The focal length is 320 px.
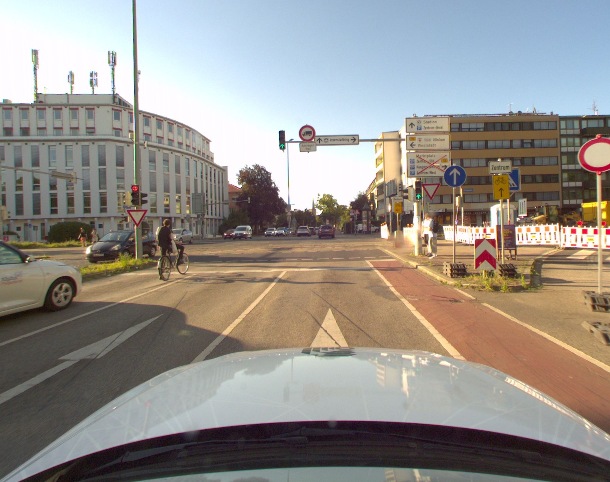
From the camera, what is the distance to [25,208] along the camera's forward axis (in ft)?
168

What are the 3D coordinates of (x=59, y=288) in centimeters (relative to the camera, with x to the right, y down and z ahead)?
(-465, 88, 652)

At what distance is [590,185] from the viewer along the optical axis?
48307mm

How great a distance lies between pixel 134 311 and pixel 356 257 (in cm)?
978

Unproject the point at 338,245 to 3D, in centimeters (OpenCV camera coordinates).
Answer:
(227, 28, 2175)

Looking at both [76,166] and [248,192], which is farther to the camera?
[248,192]

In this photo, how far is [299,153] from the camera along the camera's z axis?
46.6 feet

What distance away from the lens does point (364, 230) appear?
5562cm

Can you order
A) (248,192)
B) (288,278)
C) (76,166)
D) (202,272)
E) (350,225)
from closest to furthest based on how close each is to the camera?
(288,278)
(202,272)
(76,166)
(350,225)
(248,192)

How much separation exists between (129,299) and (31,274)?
1.75 meters

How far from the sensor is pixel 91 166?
168 ft

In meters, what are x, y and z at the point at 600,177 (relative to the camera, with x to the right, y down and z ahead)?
(46.80, -9.80, 48.04)

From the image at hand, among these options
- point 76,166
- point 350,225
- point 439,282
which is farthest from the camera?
point 350,225

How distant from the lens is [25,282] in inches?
230

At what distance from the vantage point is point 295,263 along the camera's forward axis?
42.1 feet

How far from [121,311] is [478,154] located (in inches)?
2158

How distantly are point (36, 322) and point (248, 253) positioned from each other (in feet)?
41.8

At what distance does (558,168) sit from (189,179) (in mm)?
63555

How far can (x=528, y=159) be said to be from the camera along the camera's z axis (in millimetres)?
48949

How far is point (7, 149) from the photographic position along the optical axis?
166ft

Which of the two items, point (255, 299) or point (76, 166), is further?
point (76, 166)

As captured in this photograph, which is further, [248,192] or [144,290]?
[248,192]

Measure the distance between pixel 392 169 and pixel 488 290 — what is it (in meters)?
53.2
